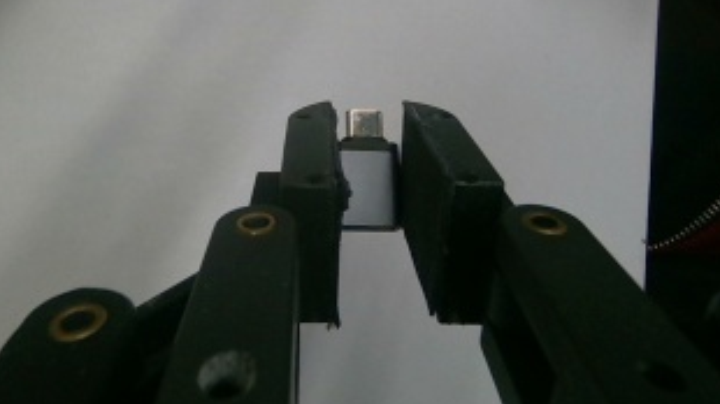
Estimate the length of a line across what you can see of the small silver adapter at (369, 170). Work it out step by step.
Actual size ≈ 2.4 cm
Edge pixels: (369, 110), (369, 228)
Size in the image = 228 − 110 = 118 px
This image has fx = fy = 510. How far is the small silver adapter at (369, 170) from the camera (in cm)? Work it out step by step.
Depth = focal length × actual size / size in the image = 510 × 2.4 / 118 = 10.4 cm
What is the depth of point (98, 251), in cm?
14.8
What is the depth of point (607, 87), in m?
0.231
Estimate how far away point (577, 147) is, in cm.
21.2
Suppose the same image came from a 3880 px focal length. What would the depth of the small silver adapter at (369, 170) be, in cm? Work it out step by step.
Depth = focal length × actual size / size in the image = 3880 × 2.4 / 118 = 78.9 cm
